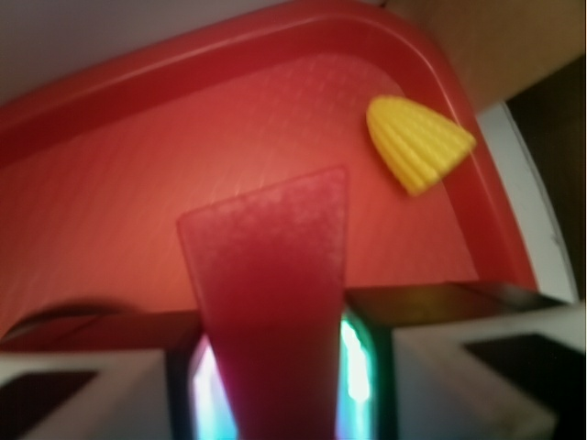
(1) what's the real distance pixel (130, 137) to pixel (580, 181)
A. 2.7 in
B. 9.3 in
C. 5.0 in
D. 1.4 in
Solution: B
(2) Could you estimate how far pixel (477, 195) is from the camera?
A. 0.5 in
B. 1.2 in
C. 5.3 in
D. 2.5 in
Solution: C
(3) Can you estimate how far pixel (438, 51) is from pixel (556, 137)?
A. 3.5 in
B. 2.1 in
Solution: A
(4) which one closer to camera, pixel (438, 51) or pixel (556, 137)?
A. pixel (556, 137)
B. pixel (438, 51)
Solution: B
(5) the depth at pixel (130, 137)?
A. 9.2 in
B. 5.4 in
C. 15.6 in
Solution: B
